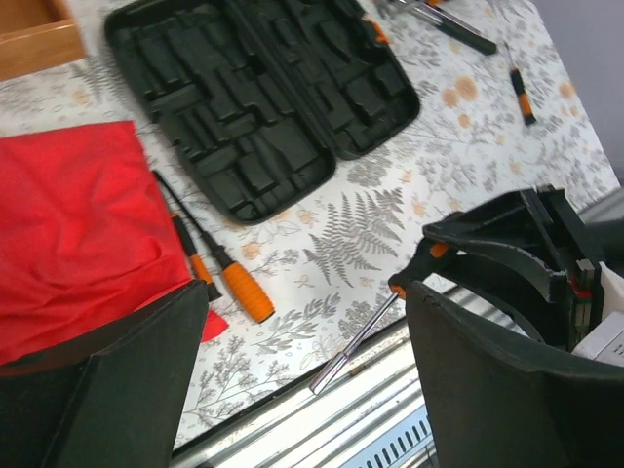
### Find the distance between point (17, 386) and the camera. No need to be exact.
Approximately 53 millimetres.

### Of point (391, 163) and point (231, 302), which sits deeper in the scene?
Point (391, 163).

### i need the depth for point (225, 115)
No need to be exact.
Approximately 389 millimetres.

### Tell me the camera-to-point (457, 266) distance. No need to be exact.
Approximately 313 millimetres.

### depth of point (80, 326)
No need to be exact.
Approximately 318 millimetres.

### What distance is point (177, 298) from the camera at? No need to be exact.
Approximately 118 millimetres.

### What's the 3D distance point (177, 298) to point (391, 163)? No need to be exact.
Approximately 409 millimetres.

